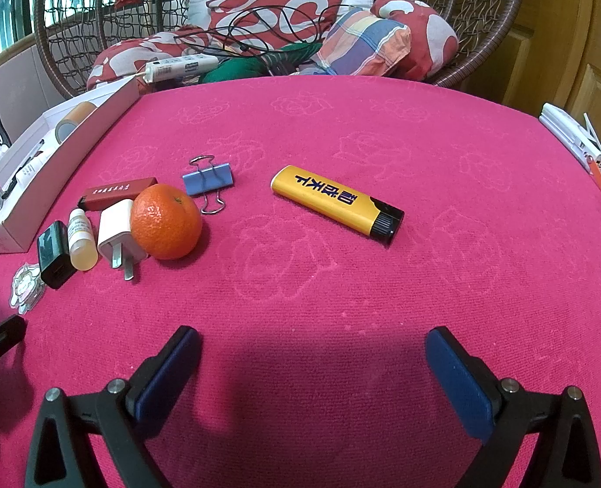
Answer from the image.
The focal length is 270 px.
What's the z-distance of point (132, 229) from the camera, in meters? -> Roughly 0.117 meters
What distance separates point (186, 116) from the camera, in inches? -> Roughly 10.0 inches
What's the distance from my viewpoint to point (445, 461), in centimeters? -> Roughly 7.2 centimeters
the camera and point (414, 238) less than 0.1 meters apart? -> No
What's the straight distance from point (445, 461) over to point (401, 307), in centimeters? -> Roughly 7.8 centimeters
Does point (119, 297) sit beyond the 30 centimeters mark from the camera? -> No
